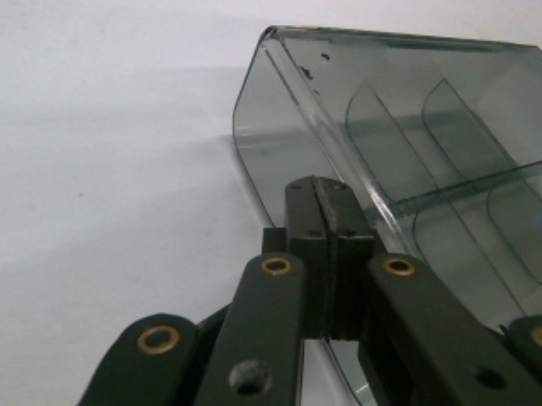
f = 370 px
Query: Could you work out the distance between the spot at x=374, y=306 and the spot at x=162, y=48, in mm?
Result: about 151 millimeters
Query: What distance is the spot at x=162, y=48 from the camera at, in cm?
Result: about 16.8 centimeters
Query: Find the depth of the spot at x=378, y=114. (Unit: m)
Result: about 0.174 meters
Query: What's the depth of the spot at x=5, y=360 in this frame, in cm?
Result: about 9.1 centimeters
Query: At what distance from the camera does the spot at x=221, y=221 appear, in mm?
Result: about 134 millimeters
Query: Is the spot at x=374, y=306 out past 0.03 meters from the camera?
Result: yes
